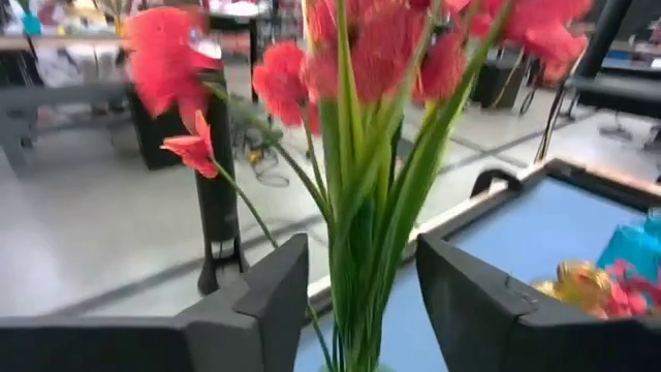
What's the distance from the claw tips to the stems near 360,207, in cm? Around 1.3 centimetres.
